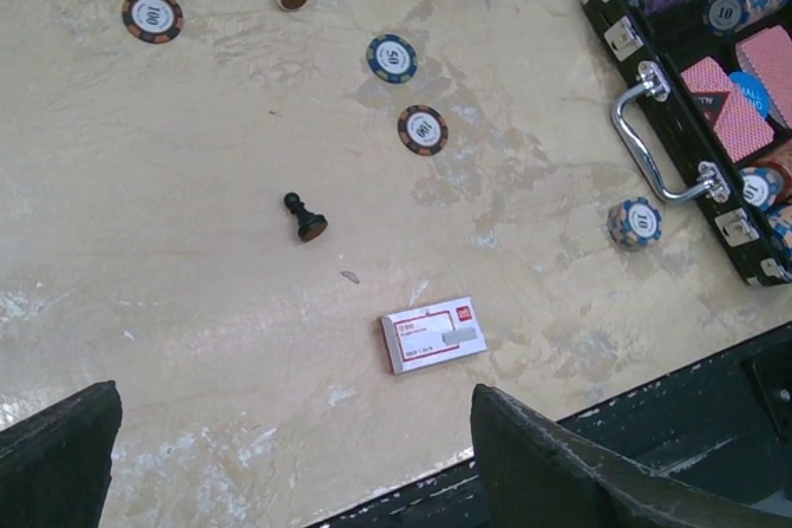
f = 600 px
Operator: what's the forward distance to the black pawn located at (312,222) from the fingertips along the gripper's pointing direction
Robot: 21.1 cm
